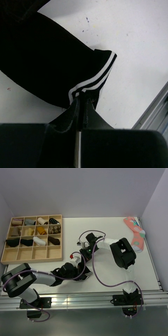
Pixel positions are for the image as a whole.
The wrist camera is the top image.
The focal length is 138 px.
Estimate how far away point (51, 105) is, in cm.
14.4
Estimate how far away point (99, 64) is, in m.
0.156
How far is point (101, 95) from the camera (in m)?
0.184
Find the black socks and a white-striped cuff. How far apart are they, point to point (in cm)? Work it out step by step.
Black socks: at (38, 59), depth ≈ 13.2 cm
White-striped cuff: at (95, 75), depth ≈ 15.0 cm
Offset across the image ≈ 5.8 cm
Depth offset = 15.0 − 13.2 = 1.8 cm
Straight-line distance = √(offset across the image² + depth offset²) = √(5.8² + 1.8²) = 6.1 cm
